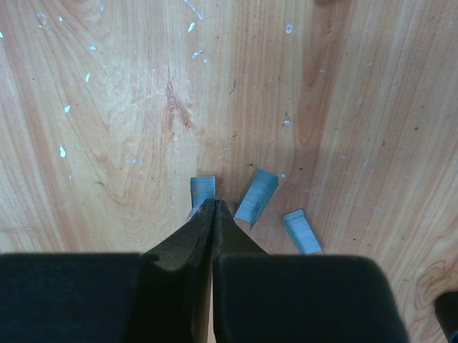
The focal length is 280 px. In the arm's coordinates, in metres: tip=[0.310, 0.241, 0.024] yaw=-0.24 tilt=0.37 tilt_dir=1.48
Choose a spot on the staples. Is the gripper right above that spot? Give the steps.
Staples: pixel (202, 190)
Where the gripper would land: (216, 197)
Offset right in the image ~ -0.007 m
Offset up in the image ~ 0.008 m
Image right, in the arm's axes = (cos(yaw), sin(yaw)) = (cos(-0.24), sin(-0.24)) = (0.971, -0.238)
Image up, in the arm's axes = (-sin(yaw), cos(yaw)) = (0.238, 0.971)
Move = offset right * image right + offset up * image up = -0.007 * (0.971, -0.238) + 0.008 * (0.238, 0.971) = (-0.005, 0.009) m
Goal = tip + move = (0.310, 0.241) + (-0.005, 0.009) = (0.305, 0.250) m
Distance to move = sqrt((-0.005)**2 + 0.009**2) = 0.010 m
Lined up (within 0.02 m)? 0.010 < 0.02, so yes
